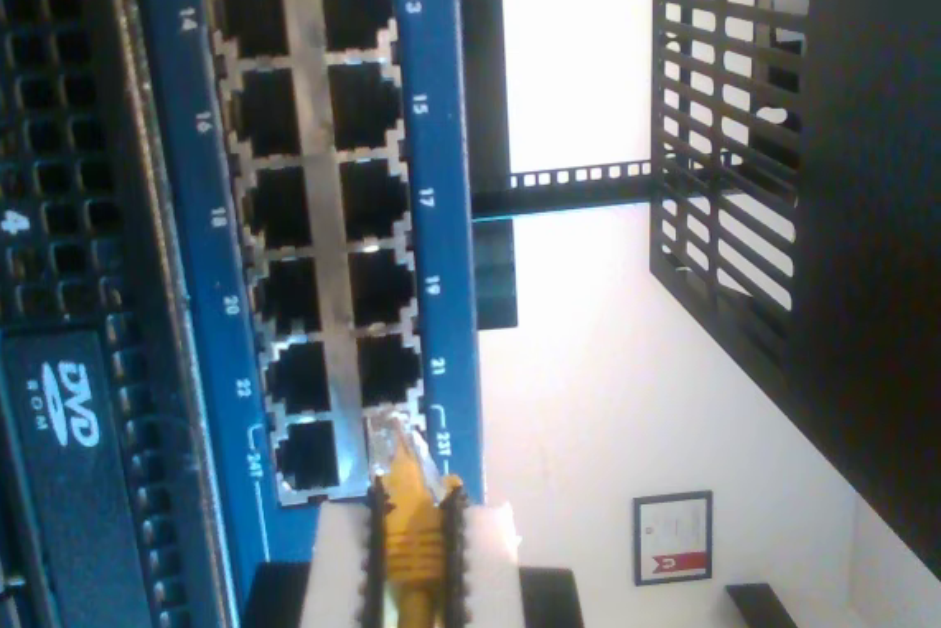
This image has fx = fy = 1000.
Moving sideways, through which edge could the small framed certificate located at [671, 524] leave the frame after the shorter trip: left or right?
right

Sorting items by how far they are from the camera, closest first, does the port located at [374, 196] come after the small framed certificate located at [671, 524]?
no

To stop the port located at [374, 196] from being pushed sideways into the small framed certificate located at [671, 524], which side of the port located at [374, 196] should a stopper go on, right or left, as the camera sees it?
right

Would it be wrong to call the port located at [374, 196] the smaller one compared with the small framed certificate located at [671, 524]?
no

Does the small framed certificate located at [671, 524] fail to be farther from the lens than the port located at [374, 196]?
no

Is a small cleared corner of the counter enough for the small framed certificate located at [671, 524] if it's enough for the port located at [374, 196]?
no

